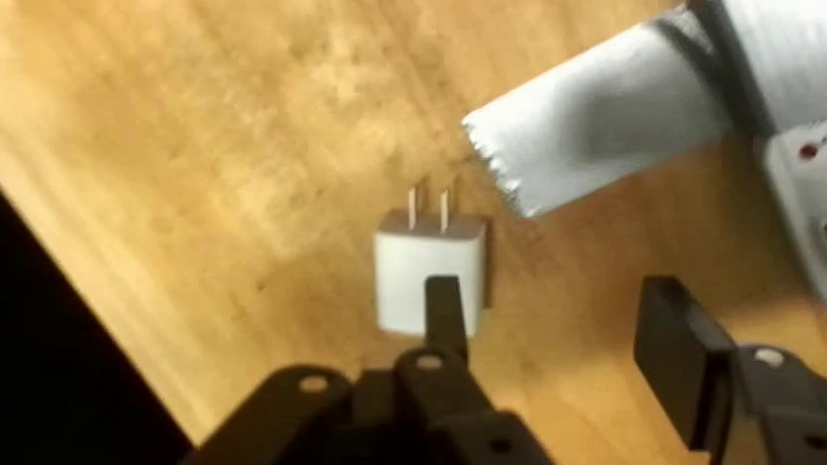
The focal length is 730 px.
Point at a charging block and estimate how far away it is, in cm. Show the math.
Location: (404, 282)
Edges: (375, 261), (484, 265)
Span in pixels = sqrt((484 - 375)^2 + (265 - 261)^2) = 109 px
Physical span: about 4.2 cm
Depth = focal length * physical span / span in pixels = 730 * 4.2 / 109 = 28.1 cm
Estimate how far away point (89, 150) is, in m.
0.32
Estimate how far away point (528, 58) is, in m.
0.26
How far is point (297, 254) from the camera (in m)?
0.32
